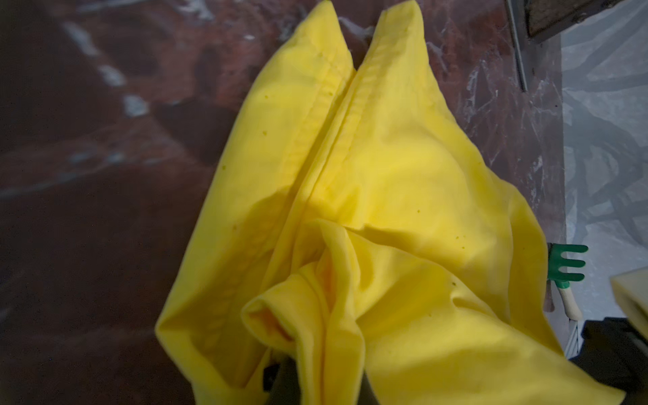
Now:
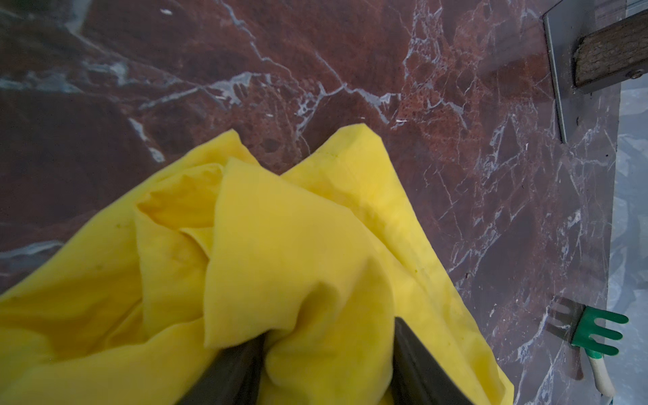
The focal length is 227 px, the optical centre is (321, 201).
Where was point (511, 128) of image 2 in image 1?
[483, 73]
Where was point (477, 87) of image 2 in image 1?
[451, 29]
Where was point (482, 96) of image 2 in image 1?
[456, 39]
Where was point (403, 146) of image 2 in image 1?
hidden
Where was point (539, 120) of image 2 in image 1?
[504, 69]
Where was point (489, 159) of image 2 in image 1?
[468, 104]
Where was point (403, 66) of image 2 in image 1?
out of view
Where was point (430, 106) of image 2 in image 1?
hidden
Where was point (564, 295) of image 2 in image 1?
hidden
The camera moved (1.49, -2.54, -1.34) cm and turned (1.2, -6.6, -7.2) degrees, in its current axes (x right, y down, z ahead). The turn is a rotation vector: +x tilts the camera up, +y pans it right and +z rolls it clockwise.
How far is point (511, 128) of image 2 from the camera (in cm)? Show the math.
Match in image 1: (483, 73)
Lens distortion: small, but non-square pixels can throw off triangulation
Estimated depth ≈ 22.6 cm
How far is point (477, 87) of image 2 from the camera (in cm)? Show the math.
Match in image 1: (451, 29)
Lens distortion: small, but non-square pixels can throw off triangulation
Estimated depth ≈ 19.5 cm
